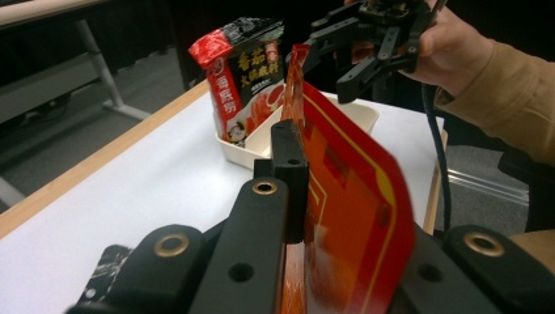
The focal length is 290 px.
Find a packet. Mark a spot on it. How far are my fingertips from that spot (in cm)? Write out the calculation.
Where the fingertips would meet: pixel (290, 144), depth ≈ 10.8 cm
Packet: pixel (236, 51), depth ≈ 39.9 cm
Ahead = object depth − fingertip depth = 39.9 − 10.8 = 29.1 cm
Right of the fingertips ≈ -6.3 cm
Down from the fingertips ≈ -14.4 cm
Straight-line distance = √(ahead² + right² + down²) = √(29.1² + (-6.3)² + (-14.4)²) = 33.1 cm
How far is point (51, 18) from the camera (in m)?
0.985
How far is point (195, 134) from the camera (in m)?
0.561
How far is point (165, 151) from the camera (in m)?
0.524
